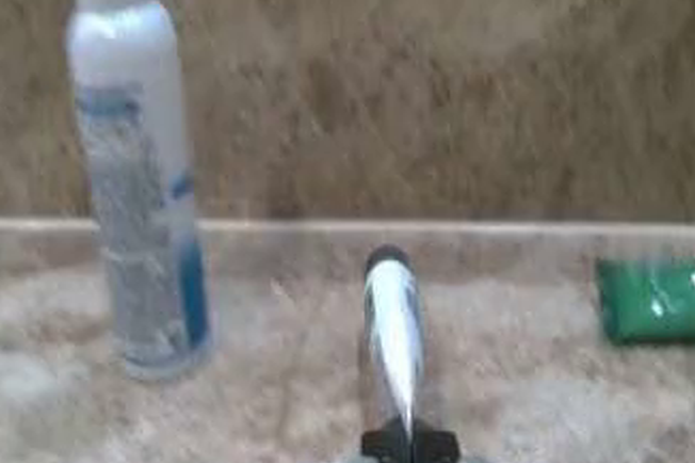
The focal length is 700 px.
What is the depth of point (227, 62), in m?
0.364
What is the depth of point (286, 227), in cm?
38.4
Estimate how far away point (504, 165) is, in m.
0.366
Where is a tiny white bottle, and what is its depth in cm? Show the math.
Location: (139, 133)
Endpoints: (82, 140), (186, 126)
Span in the image = sqrt((186 - 82)^2 + (140 - 126)^2) = 105 px
Physical span: about 3.7 cm
Distance from the camera = focal length * physical span / span in the image = 700 * 3.7 / 105 = 24.7 cm
